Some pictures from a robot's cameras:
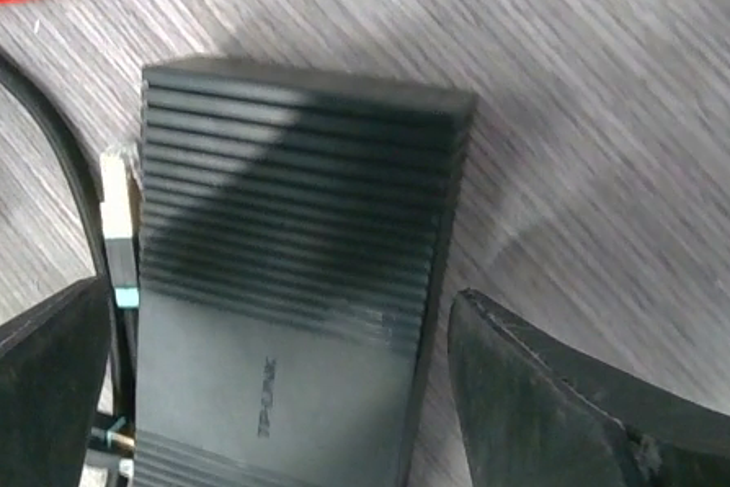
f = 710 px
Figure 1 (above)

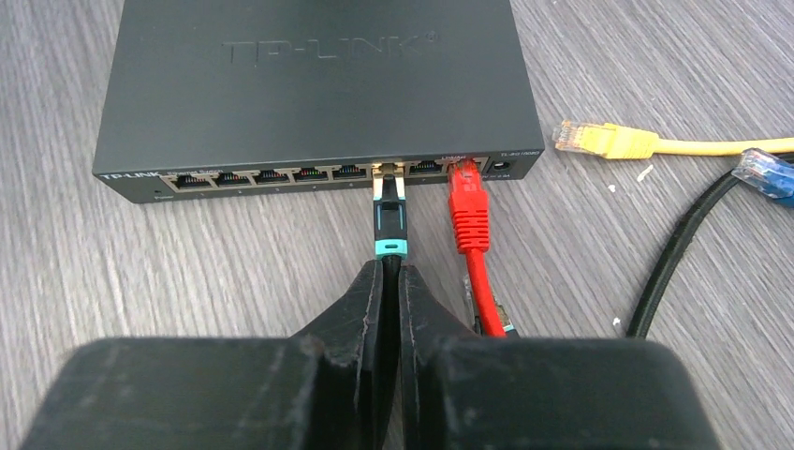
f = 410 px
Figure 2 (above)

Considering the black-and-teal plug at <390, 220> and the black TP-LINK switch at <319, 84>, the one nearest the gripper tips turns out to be the black-and-teal plug.
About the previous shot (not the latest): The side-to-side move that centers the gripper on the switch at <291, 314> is 0.004 metres right.
